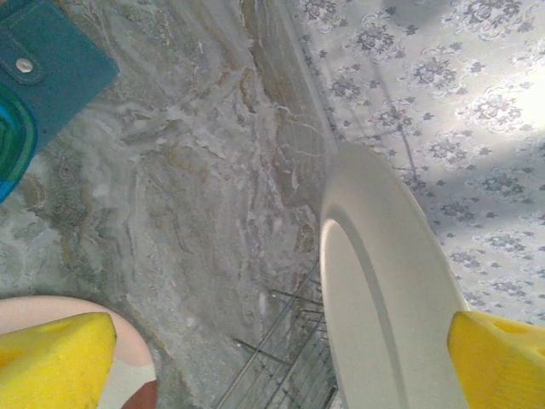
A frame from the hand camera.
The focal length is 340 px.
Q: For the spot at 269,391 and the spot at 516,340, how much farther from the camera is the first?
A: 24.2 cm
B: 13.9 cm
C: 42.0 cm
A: C
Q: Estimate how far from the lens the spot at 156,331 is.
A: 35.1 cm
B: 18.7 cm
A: A
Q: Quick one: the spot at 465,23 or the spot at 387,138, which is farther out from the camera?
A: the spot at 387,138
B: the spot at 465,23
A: A
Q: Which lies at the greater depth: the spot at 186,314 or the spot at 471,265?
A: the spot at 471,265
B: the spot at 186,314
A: A
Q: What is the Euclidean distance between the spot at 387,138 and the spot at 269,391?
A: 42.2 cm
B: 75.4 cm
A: A
